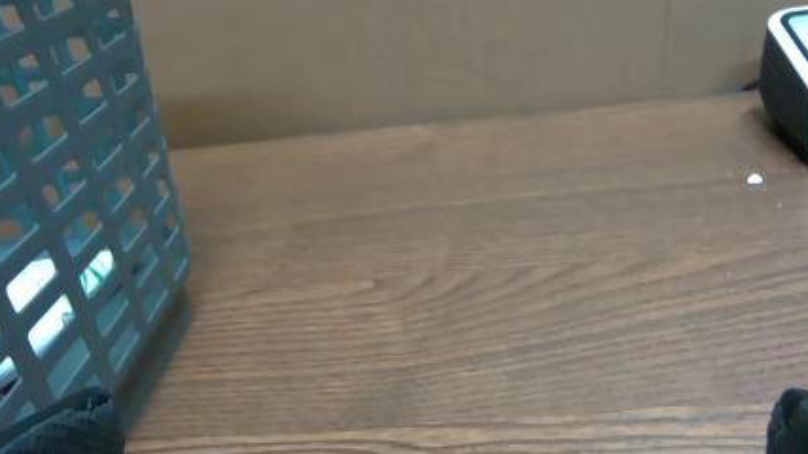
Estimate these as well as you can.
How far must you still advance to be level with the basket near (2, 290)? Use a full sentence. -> The forward distance from the fingertips along the gripper's axis to the basket near (2, 290) is 118 millimetres.
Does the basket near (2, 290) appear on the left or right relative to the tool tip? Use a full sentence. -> To center on the basket near (2, 290), the arm must translate left.
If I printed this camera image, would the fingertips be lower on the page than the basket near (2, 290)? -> Yes.
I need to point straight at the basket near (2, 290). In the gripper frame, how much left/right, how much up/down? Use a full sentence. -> To center the basket near (2, 290) on the tool axis, the gripper moves 160 millimetres left and 55 millimetres down.
